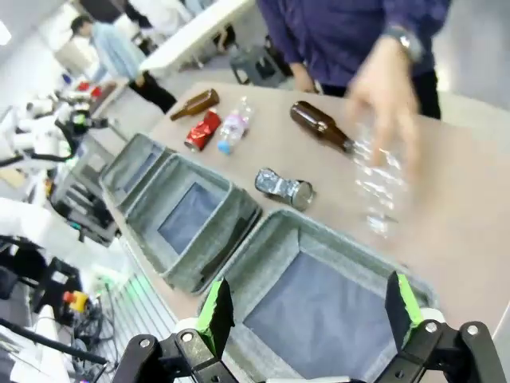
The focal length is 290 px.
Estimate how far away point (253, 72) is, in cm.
219.1
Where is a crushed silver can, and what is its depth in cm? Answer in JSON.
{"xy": [282, 187], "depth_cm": 50.8}
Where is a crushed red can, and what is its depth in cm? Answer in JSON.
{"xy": [202, 130], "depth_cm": 77.2}
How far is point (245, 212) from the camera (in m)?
0.529
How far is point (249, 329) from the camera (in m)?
0.432
